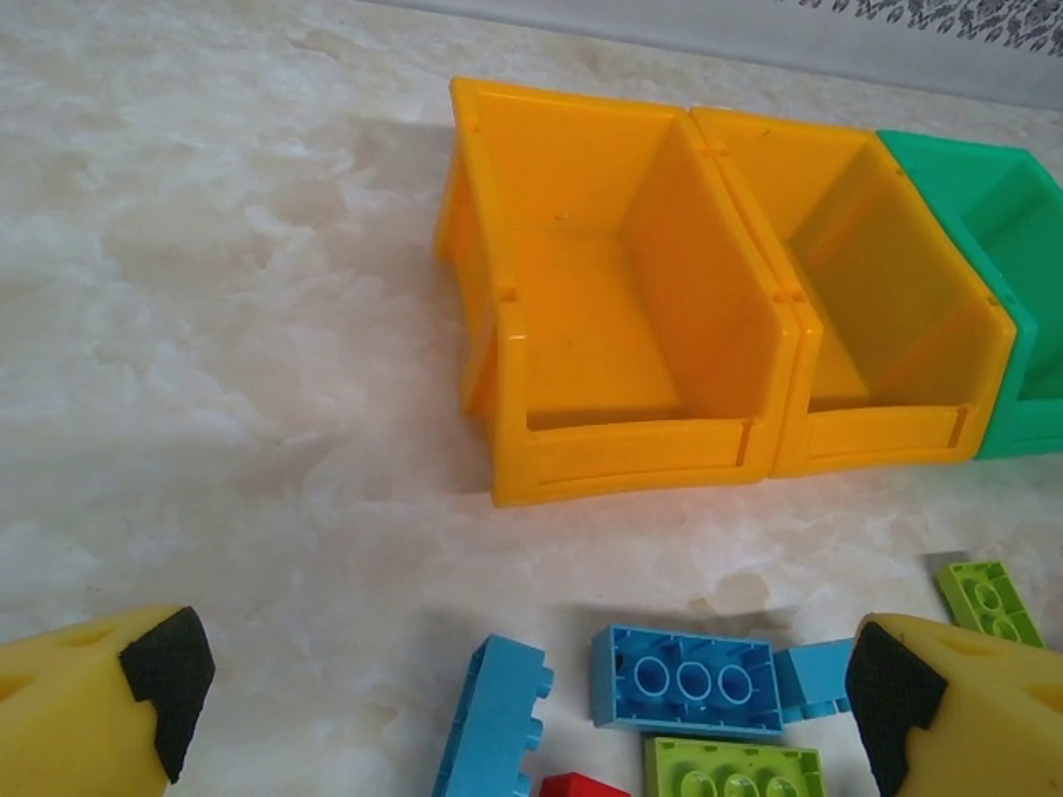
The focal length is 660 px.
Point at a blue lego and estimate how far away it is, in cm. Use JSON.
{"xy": [688, 684], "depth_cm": 23.4}
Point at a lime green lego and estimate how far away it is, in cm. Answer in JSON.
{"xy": [685, 767], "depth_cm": 22.4}
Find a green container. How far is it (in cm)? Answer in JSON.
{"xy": [990, 195], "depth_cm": 41.0}
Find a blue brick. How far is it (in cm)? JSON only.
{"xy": [809, 671], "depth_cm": 23.0}
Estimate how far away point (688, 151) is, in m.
0.31
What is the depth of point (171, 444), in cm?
24.7
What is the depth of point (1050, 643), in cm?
30.3
